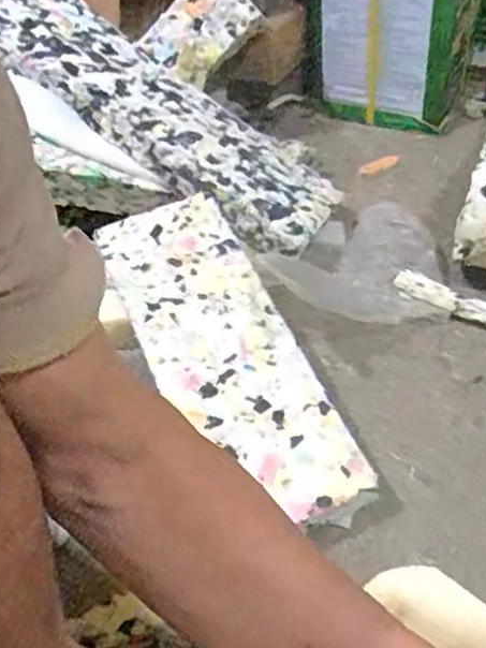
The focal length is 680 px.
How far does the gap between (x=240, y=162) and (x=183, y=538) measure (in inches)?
24.87

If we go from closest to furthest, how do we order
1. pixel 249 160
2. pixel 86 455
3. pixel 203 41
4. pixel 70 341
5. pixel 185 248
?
pixel 70 341 → pixel 86 455 → pixel 185 248 → pixel 249 160 → pixel 203 41

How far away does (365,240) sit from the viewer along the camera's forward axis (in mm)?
911

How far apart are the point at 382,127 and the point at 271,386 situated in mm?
661

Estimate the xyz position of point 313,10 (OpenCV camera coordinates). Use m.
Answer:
(0.117, -0.513, 1.096)

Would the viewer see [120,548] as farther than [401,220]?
No

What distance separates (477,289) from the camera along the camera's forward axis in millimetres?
826

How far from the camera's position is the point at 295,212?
860 mm

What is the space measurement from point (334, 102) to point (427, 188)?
29.0 cm

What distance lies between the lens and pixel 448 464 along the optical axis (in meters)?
0.651

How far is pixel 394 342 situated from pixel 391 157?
1.361 feet

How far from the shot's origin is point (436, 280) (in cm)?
81.9

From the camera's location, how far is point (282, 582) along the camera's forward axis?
12.18 inches

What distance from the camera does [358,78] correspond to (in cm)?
113.5

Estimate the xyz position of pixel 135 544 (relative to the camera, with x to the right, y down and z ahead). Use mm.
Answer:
(-51, 106, 335)

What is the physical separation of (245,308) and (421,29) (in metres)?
0.600

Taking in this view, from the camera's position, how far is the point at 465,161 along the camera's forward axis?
105.2 cm

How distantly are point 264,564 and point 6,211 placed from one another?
18.9cm

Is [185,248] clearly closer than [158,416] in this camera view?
No

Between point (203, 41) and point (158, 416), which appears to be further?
point (203, 41)

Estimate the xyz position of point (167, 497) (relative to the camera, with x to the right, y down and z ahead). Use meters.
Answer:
(-0.036, 0.083, 0.334)

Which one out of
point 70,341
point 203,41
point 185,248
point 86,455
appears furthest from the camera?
point 203,41

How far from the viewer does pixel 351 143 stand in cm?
112.2
